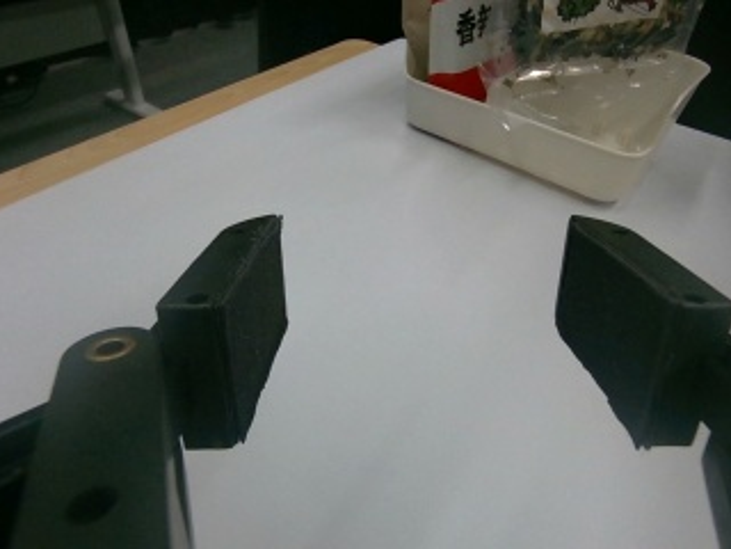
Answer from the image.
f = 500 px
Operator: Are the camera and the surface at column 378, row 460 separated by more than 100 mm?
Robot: Yep
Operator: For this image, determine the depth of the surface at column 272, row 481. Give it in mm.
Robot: 224
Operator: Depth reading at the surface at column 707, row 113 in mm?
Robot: 703
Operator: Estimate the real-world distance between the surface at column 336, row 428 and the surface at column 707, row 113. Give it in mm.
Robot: 762
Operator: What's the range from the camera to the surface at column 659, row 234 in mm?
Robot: 378
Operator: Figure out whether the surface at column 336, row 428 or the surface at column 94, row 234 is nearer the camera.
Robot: surface at column 336, row 428
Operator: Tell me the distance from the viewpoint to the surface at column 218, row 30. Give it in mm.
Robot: 2492
